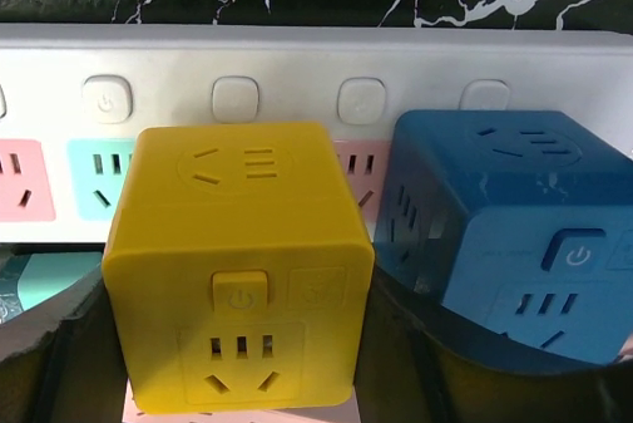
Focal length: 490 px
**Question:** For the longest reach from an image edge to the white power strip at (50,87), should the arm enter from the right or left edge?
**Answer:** Right

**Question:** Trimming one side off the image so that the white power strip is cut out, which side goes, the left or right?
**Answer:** Left

